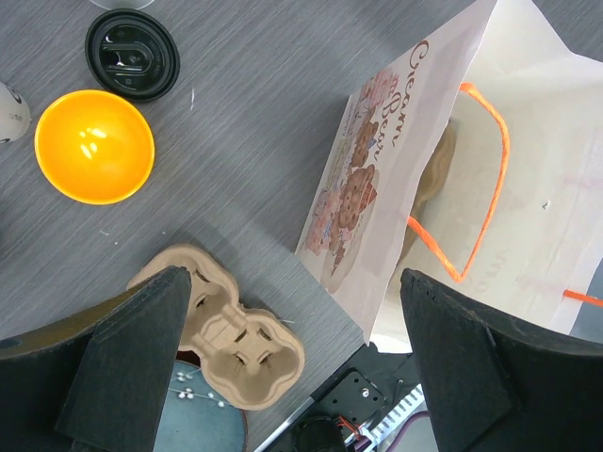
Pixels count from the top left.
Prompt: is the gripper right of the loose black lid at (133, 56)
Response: Yes

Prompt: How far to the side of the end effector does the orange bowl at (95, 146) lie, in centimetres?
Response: left by 21.5

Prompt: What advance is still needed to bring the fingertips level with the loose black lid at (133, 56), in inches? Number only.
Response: 11.4

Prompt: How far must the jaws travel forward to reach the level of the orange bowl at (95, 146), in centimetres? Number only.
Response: 23.8

